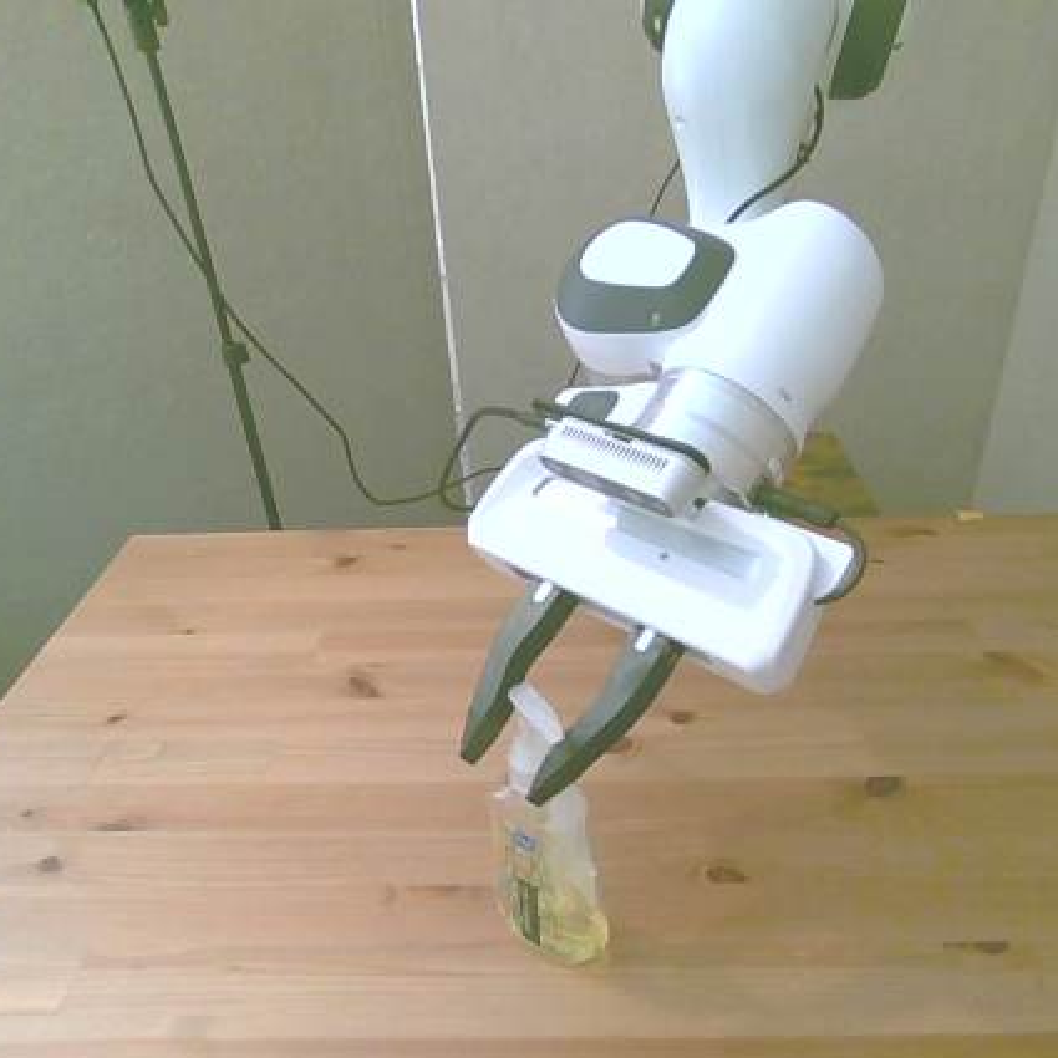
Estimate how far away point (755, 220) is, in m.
0.537
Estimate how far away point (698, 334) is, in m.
0.512
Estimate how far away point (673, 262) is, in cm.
51.6
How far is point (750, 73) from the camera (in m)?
0.630
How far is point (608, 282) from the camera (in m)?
0.522
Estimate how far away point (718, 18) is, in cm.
61.0
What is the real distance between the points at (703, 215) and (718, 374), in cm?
24.1
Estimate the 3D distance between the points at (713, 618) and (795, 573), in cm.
4.3
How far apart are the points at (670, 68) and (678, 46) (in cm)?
1.4
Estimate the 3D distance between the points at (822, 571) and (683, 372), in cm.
12.7
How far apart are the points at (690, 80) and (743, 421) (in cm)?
28.6
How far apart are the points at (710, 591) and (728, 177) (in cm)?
35.0
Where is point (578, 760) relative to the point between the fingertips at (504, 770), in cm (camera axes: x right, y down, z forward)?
3.7, -0.7, -1.1
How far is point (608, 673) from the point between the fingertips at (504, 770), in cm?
7.3
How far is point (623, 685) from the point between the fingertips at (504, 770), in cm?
7.6
